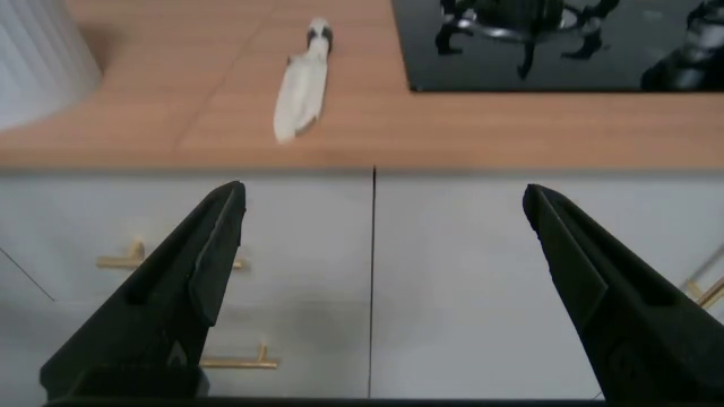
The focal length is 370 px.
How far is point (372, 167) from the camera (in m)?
0.31
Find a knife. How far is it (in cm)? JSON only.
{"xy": [303, 93], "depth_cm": 31.5}
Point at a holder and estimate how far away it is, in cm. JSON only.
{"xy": [33, 57], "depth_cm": 31.2}
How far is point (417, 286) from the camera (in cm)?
45.2
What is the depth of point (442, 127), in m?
0.30
